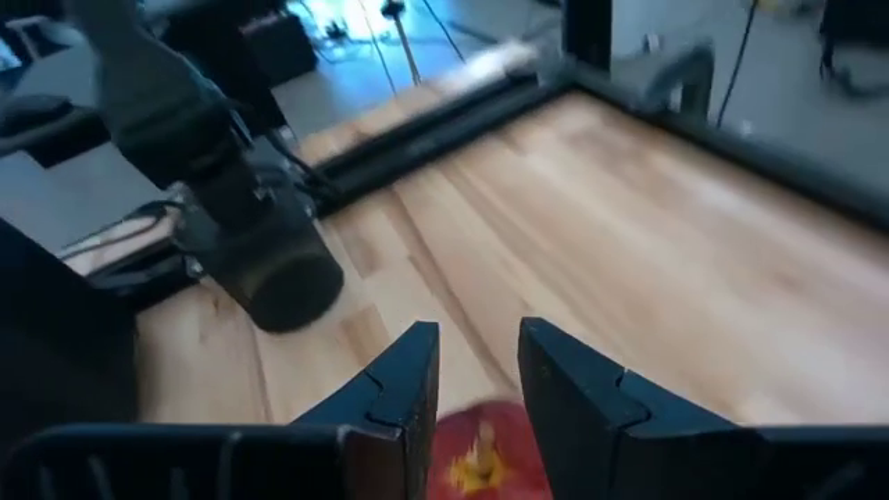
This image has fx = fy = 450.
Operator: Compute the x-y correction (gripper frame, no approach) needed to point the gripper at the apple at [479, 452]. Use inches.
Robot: 0.2 inches to the right; 3.0 inches down.
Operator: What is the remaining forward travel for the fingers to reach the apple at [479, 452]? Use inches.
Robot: About 1.5 inches.
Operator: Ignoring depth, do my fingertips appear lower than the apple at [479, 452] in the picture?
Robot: No.
